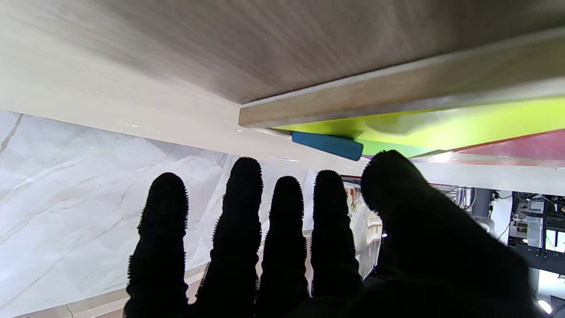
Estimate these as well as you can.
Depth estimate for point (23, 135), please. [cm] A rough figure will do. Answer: 30 cm.
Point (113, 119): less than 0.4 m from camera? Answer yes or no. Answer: Yes.
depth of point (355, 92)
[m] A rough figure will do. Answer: 0.07 m.
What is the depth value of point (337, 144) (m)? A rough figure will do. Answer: 0.11 m.
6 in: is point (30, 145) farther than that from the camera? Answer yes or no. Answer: Yes.
